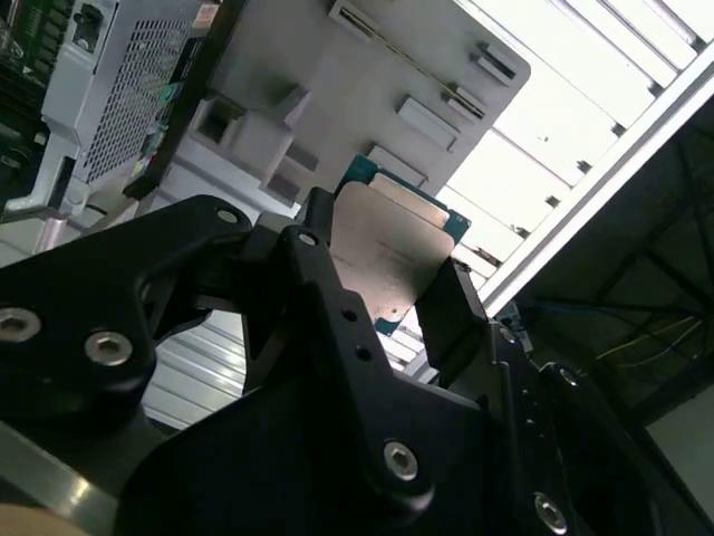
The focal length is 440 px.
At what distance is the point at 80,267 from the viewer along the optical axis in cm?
7.1

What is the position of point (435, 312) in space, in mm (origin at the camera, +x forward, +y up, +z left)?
(143, -15, -26)

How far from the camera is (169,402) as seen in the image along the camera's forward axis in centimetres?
54.5

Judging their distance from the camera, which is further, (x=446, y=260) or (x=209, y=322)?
(x=209, y=322)

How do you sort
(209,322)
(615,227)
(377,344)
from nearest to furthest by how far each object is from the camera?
(377,344) < (209,322) < (615,227)

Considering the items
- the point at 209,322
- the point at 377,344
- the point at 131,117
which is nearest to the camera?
the point at 377,344

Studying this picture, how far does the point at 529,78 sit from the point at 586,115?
0.206ft

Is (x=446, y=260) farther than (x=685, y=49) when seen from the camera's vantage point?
No

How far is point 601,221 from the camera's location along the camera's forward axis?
1.26 m

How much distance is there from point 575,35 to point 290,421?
1.292 feet

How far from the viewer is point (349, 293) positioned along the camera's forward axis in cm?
9.2

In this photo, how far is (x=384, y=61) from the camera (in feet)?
1.16

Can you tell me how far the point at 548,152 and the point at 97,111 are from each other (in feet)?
1.15

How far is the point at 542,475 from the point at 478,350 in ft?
0.15

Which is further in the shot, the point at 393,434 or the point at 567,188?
the point at 567,188

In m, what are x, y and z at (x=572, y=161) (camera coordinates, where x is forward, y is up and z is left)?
(0.397, 0.094, -0.197)

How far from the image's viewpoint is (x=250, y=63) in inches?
13.96

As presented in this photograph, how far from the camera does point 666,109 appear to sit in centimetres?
37.0

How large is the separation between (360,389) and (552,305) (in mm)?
1438

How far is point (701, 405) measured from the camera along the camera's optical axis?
115.7cm

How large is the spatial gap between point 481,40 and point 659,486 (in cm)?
34.0

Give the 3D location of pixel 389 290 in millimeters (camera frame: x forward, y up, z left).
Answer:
(153, -9, -12)

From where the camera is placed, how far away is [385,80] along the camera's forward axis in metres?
0.36
